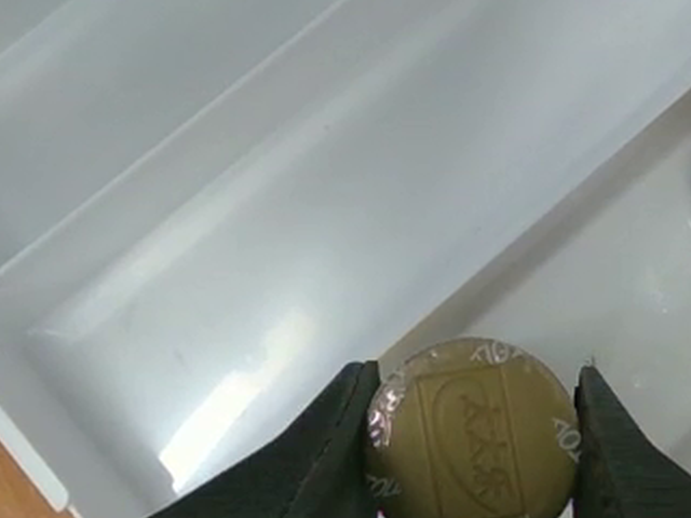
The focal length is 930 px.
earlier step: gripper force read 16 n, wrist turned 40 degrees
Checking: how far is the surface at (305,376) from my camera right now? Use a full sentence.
From the lens, the surface at (305,376) is about 27.5 centimetres away.
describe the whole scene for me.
a shiny white tray with raised sides runs diagonally across the view, with light reflecting off its empty base. at the bottom, two dark gripper fingers hold a round golden-brown item in clear wrapping, with raised characters on its face. a bit of orange-brown surface shows in the bottom left corner.
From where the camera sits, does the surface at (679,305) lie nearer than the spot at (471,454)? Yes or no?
no
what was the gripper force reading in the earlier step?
16 n
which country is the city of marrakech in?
morocco
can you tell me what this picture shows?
a dark two-fingered gripper is holding a round golden-brown item in clear printed wrapping over a white surface next to a white tray.
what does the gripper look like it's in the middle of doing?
it seems to be moving a round, wrapped golden-brown item into or out of a white tray.
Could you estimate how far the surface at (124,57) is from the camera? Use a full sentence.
The surface at (124,57) lies at roughly 30.4 centimetres from the camera.
